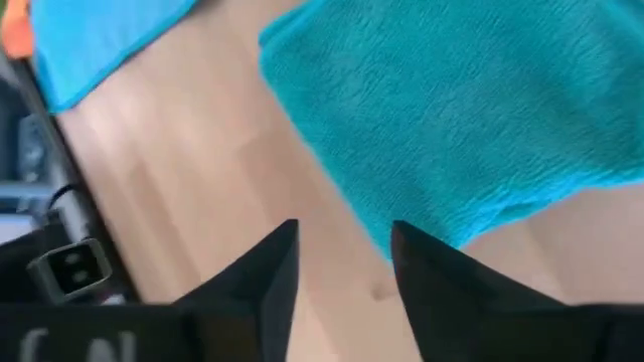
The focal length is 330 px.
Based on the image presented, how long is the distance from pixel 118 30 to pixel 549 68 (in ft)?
0.969

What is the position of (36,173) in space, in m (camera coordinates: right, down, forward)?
(-0.294, -0.009, 0.334)

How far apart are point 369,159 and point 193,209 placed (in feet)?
0.509

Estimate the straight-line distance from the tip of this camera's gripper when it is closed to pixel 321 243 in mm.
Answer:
105

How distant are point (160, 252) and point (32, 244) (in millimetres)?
118

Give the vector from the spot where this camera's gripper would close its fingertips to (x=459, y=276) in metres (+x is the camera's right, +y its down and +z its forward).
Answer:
(0.018, 0.001, -0.042)

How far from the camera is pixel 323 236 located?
0.210 metres

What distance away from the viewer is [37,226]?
1.004ft

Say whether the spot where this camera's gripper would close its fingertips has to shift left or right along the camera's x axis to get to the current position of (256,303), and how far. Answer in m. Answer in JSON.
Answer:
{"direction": "left", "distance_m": 0.022}

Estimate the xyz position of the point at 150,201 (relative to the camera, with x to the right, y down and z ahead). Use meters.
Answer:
(-0.149, 0.017, 0.284)

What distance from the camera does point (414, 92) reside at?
0.545ft

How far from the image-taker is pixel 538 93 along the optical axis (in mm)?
141

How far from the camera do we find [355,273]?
204mm

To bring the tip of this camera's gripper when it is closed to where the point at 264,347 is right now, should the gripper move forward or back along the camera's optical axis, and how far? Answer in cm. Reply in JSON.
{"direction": "back", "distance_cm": 5.1}

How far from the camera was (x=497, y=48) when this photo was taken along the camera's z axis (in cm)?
14.6

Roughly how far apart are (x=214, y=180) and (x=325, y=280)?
0.110 metres

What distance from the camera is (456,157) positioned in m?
0.158

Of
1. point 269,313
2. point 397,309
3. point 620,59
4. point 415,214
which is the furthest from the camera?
point 397,309

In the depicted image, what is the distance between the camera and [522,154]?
14.3cm

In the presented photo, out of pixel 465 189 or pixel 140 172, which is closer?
pixel 465 189

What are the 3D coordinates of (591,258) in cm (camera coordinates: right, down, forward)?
(12.4, 3.5, 14.7)

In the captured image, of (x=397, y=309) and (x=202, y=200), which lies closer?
(x=397, y=309)

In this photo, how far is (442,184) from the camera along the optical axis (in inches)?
6.36

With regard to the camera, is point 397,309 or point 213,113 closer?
point 397,309

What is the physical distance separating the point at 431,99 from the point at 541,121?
0.049 m

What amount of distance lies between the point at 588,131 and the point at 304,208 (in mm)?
150

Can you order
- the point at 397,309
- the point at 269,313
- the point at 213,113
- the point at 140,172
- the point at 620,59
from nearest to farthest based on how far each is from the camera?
the point at 269,313, the point at 620,59, the point at 397,309, the point at 213,113, the point at 140,172
